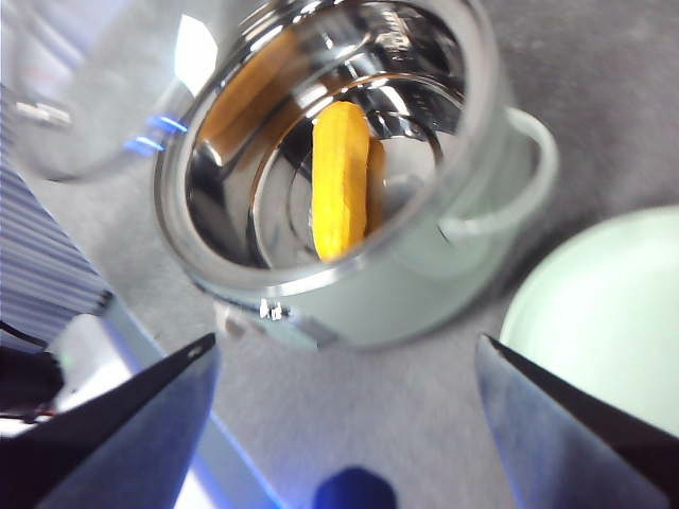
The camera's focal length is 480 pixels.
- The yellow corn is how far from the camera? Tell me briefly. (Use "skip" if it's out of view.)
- The scene depth at the yellow corn is 32.7 cm.
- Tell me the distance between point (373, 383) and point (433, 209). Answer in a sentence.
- The direct distance between point (373, 383) and point (433, 209) works out to 17.0 cm.
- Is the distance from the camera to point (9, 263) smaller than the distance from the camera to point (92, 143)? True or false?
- False.
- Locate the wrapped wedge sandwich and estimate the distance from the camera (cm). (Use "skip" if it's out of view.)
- skip
